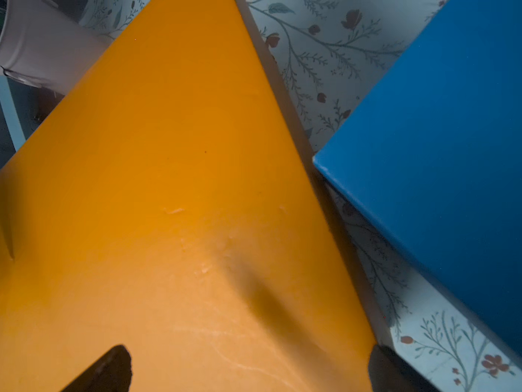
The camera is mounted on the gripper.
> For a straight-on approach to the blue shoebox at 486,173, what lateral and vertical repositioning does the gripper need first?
Right 3 in / up 2 in.
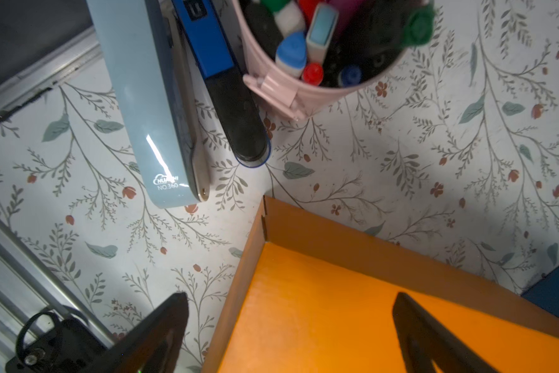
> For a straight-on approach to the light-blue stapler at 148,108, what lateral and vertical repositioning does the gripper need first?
Left 4 in / up 3 in.
